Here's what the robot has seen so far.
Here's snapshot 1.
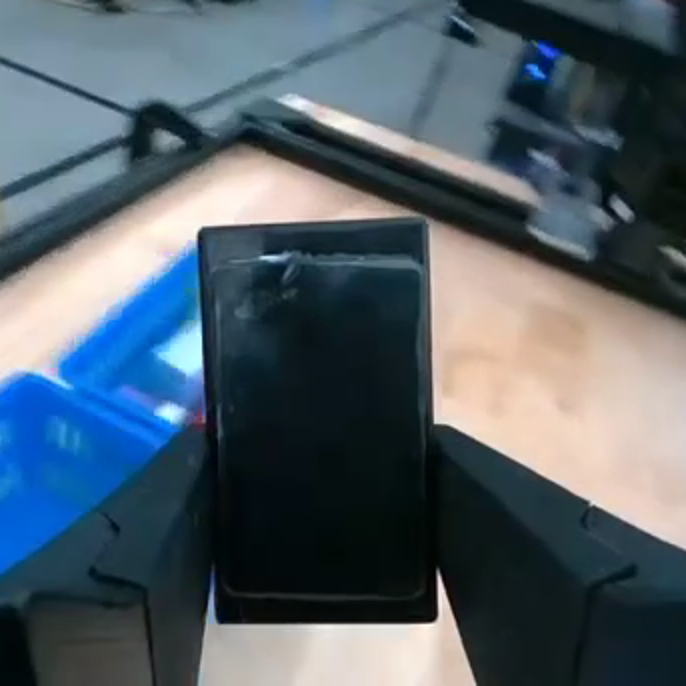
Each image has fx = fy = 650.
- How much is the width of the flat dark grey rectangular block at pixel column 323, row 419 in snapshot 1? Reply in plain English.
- Around 3.3 centimeters, I'd say.
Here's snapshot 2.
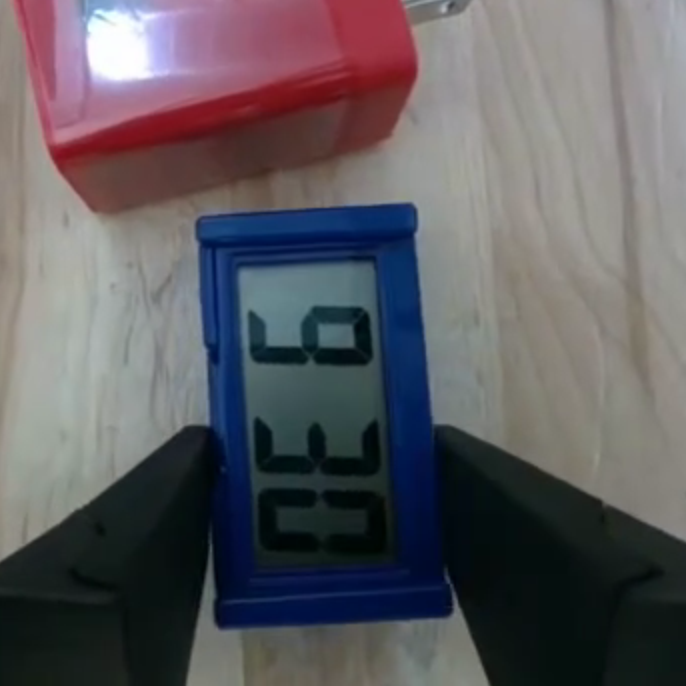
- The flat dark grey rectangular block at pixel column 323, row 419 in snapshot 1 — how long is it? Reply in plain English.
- I'd put the flat dark grey rectangular block at pixel column 323, row 419 in snapshot 1 at 6.0 centimeters.
